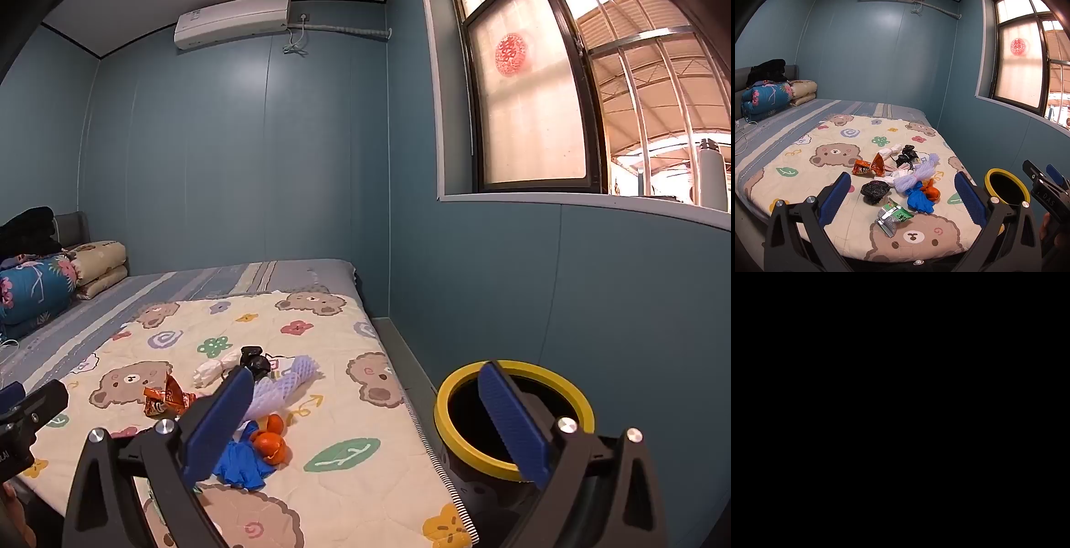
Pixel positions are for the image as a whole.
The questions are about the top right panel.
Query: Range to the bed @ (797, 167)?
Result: 35.2 cm
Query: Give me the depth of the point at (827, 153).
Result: 49.6 cm
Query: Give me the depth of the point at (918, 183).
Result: 40.5 cm
